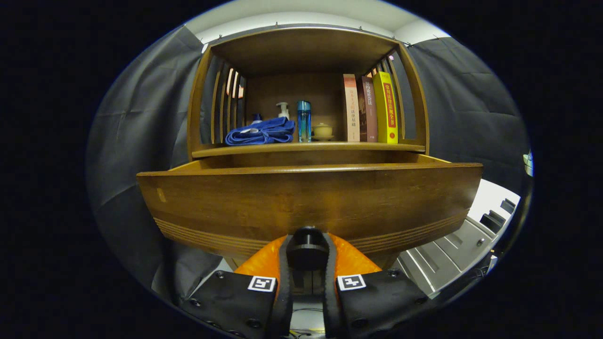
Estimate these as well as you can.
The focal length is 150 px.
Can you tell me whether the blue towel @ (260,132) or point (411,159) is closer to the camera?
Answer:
point (411,159)
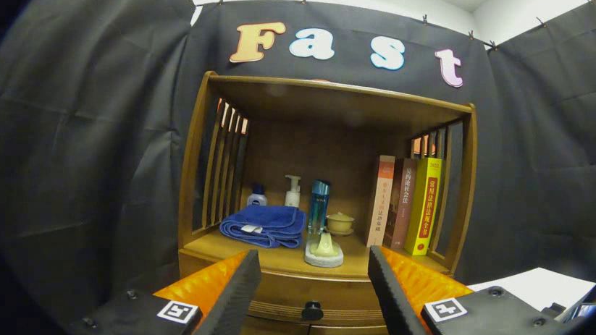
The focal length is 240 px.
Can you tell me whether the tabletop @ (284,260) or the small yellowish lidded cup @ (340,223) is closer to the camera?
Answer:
tabletop
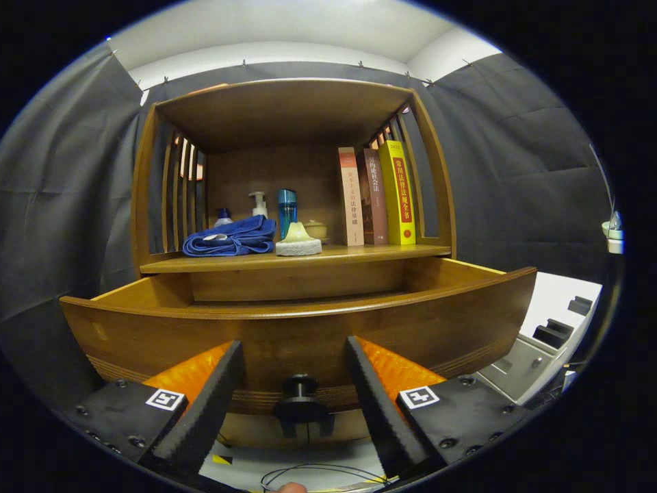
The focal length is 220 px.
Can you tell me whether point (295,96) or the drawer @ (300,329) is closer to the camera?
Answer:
drawer @ (300,329)
